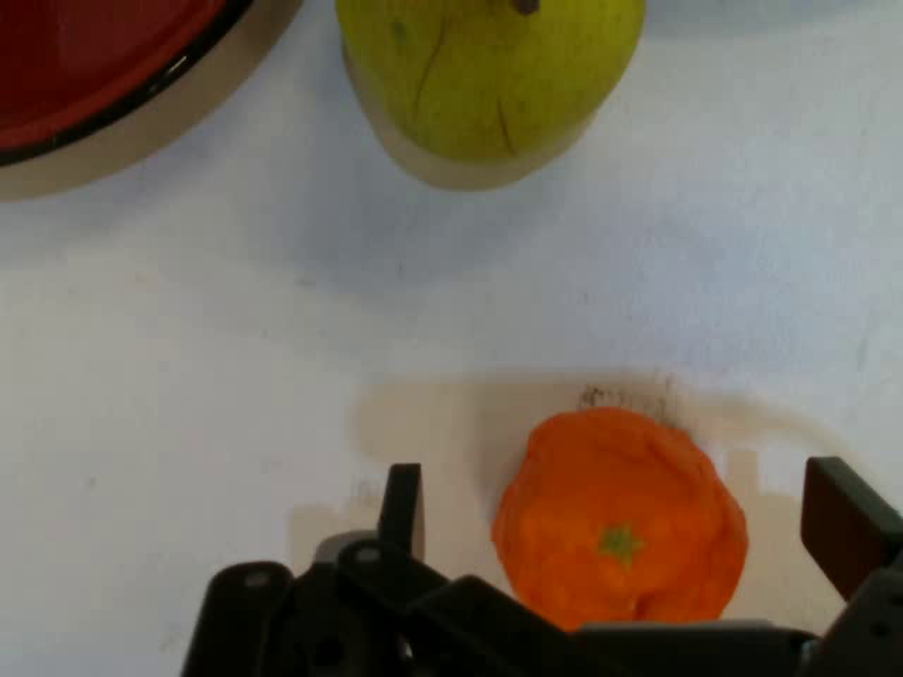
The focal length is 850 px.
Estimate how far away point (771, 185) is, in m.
0.24
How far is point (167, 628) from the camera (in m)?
0.26
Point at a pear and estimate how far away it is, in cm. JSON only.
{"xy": [487, 78], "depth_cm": 18.3}
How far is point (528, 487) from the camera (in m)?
0.22
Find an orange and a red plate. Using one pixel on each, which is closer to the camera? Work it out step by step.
Orange: at (620, 516), depth ≈ 20.4 cm
Red plate: at (98, 62), depth ≈ 26.0 cm
Compare the depths: 20.4 < 26.0
Closer: orange
